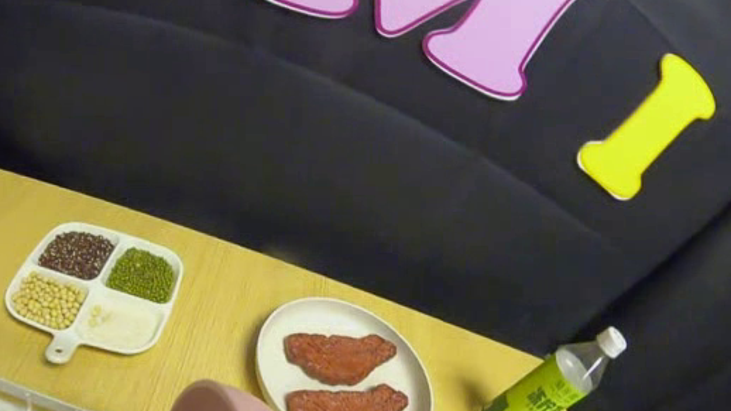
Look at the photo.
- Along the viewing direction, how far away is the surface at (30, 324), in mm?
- 308 mm
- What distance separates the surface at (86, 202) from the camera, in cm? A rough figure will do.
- 49 cm
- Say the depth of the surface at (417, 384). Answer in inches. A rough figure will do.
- 18 in
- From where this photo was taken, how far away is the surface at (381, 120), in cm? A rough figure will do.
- 56 cm
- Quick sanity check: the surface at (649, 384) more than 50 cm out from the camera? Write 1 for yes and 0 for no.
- 1
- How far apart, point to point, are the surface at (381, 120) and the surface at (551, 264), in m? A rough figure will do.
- 0.41 m
